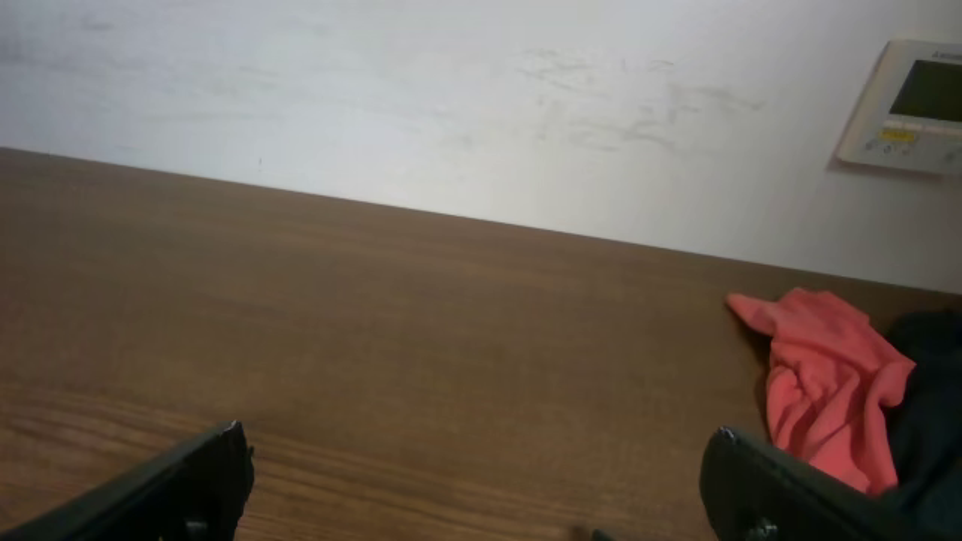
am i left of the cloth located at (x=839, y=370)
Yes or no? Yes.
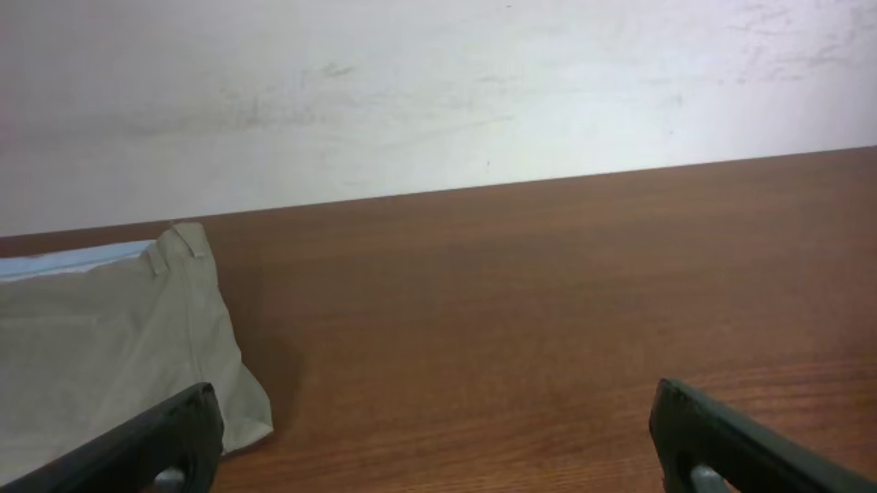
am i left of the cloth located at (x=117, y=334)
Yes or no? No.
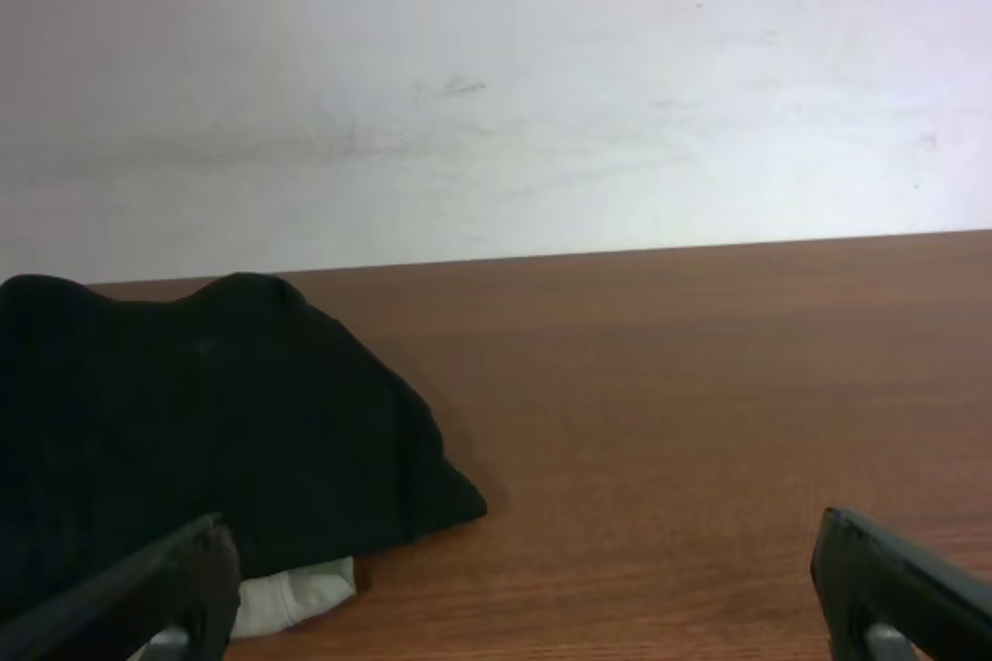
am i left of the cloth located at (x=144, y=414)
Yes or no? No.
